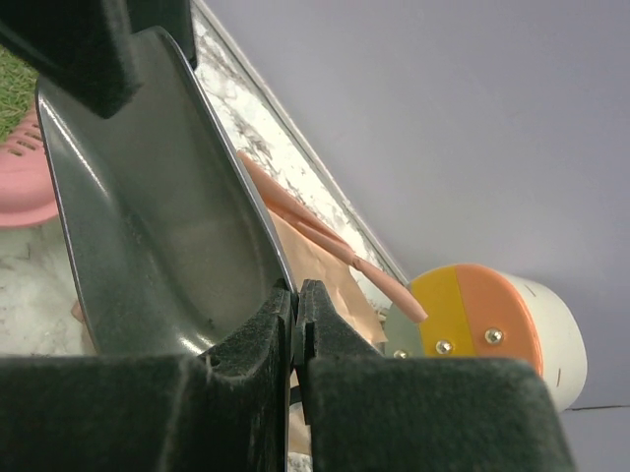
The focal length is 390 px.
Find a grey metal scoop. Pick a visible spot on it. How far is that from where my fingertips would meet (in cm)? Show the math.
Where the fingertips would meet: pixel (299, 285), depth ≈ 14.9 cm
Grey metal scoop: pixel (175, 251), depth ≈ 15.9 cm
Ahead = object depth − fingertip depth = 15.9 − 14.9 = 1.0 cm
Right of the fingertips ≈ -5.1 cm
Down from the fingertips ≈ -1.3 cm
Straight-line distance = √(ahead² + right² + down²) = √(1.0² + (-5.1)² + (-1.3)²) = 5.4 cm
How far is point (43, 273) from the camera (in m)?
0.393
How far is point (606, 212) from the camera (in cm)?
54.2
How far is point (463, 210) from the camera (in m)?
0.652
